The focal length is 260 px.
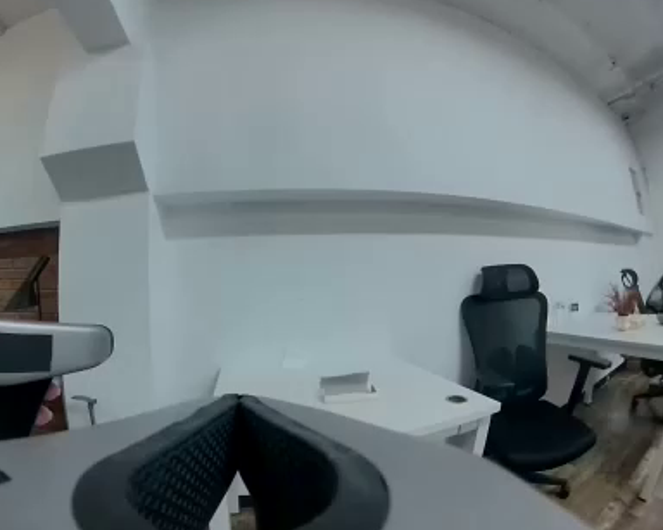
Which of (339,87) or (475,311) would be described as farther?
(475,311)

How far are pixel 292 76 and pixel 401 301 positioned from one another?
3.684 feet

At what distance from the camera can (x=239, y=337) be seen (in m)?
1.01

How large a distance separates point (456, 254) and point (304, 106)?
101.8cm

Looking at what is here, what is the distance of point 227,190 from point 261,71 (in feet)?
1.96

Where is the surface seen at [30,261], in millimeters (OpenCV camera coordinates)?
(-1206, -14, 607)

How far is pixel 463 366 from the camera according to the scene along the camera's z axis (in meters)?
1.33

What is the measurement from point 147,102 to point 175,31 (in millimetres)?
541

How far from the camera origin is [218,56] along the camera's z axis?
0.91 metres

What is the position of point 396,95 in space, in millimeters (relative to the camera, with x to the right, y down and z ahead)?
(351, -799, 1174)

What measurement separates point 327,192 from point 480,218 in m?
0.94

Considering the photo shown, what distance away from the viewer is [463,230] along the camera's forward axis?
139.7cm

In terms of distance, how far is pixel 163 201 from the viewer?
0.86m

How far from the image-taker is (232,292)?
3.335ft

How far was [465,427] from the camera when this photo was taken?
2.082 feet

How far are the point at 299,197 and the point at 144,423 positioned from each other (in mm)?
1067

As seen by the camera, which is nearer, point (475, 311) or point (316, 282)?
point (316, 282)

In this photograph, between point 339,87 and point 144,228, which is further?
point 339,87

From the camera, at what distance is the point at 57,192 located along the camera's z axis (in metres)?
0.62

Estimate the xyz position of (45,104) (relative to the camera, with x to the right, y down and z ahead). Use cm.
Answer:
(-133.6, -84.5, 65.5)

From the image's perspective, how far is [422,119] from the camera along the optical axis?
3.938ft
